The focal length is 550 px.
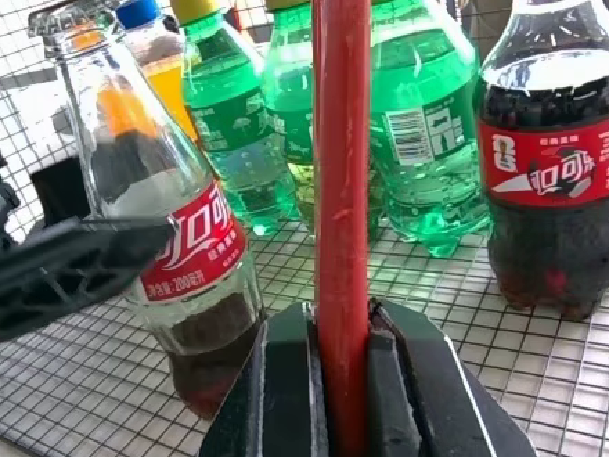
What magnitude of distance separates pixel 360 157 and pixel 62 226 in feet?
0.429

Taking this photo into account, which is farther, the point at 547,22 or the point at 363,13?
the point at 547,22

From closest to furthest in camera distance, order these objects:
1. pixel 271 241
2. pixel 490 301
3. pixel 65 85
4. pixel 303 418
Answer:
pixel 303 418 < pixel 65 85 < pixel 490 301 < pixel 271 241

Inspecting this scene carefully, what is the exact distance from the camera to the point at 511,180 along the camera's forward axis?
8.85 inches

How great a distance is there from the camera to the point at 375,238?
348 mm

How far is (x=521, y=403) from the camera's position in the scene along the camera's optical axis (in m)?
0.218

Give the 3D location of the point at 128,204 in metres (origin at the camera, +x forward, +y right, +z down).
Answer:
(0.196, -0.064, -0.009)

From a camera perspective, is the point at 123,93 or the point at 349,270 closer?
the point at 349,270

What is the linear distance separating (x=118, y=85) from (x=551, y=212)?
0.573ft

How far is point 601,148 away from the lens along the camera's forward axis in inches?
8.25

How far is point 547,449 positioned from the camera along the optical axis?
19.7cm

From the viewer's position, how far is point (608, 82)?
0.672ft

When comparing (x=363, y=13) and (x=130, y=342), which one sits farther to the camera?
(x=130, y=342)

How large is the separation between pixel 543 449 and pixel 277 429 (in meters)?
0.174

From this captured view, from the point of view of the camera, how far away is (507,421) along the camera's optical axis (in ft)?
0.213

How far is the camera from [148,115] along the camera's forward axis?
198 millimetres

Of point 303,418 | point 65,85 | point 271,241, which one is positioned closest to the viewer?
point 303,418

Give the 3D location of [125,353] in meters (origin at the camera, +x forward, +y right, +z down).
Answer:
(0.308, -0.105, 0.073)

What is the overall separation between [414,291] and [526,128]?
4.45 inches

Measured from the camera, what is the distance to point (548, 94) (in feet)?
0.685

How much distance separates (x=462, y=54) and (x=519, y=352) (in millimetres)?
139

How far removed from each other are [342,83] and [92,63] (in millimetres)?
145

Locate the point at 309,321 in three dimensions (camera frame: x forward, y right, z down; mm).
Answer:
(83, 1, 14)
